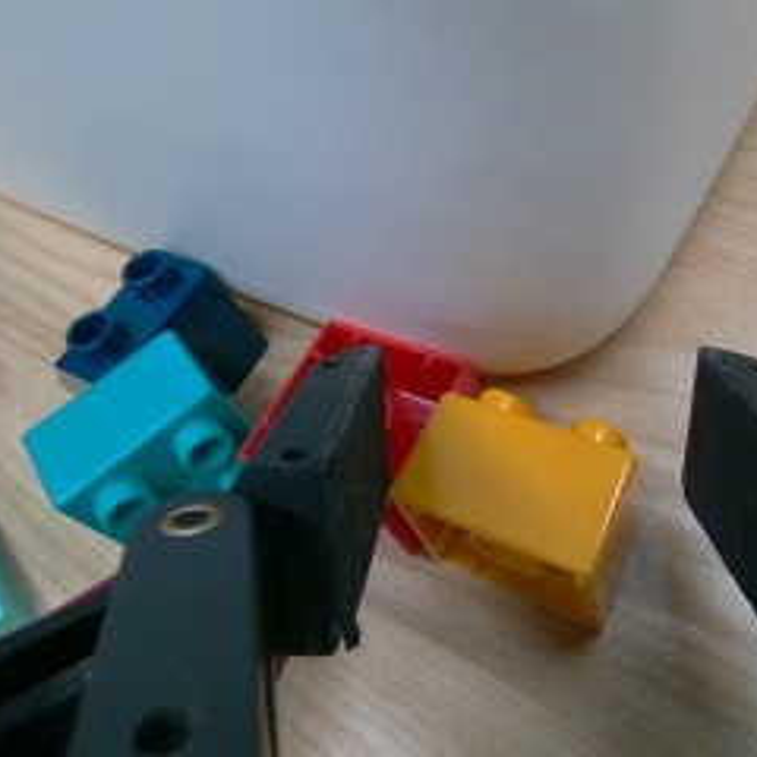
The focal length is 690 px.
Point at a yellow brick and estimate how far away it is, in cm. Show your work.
Location: (518, 503)
Endpoints: (417, 440), (618, 539)
Size in pixels = sqrt((618 - 417)^2 + (539 - 440)^2) = 224 px
True size ≈ 3.0 cm
Depth = focal length * true size / size in pixels = 690 * 3.0 / 224 = 9.2 cm
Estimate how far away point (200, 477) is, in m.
0.12
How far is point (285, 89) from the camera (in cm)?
8.5
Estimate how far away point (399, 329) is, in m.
0.12
